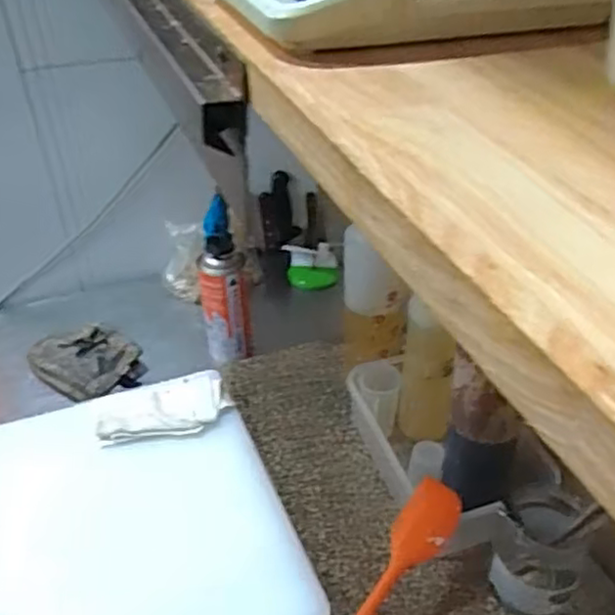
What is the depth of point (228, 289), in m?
0.915
